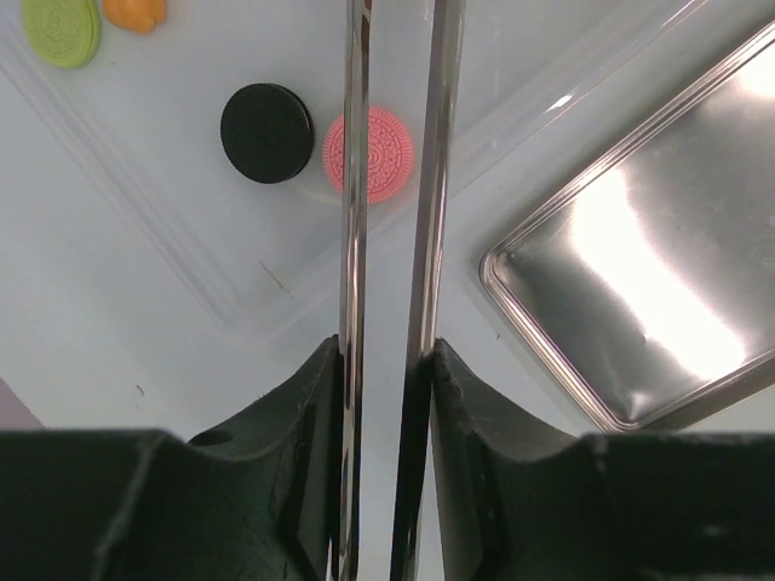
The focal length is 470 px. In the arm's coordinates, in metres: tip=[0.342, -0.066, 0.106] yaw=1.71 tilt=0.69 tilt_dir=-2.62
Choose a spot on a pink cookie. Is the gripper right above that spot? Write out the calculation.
Pink cookie: at (391, 148)
Where the gripper would land: (443, 284)
Gap right in the picture ≈ -0.023 m
Gap up in the picture ≈ 0.066 m
Picture right, in the arm's axes = (cos(yaw), sin(yaw)) = (cos(1.71), sin(1.71)) = (-0.139, 0.990)
Picture up, in the arm's axes = (-sin(yaw), cos(yaw)) = (-0.990, -0.139)
Move = gap right · picture right + gap up · picture up = -0.023 · (-0.139, 0.990) + 0.066 · (-0.990, -0.139) = (-0.062, -0.032) m
New position = tip + move = (0.342, -0.066) + (-0.062, -0.032) = (0.280, -0.098) m
Distance to move = √((-0.062)² + (-0.032)²) = 0.070 m
Lined up (within 0.02 m)? 0.070 ≥ 0.02, so no
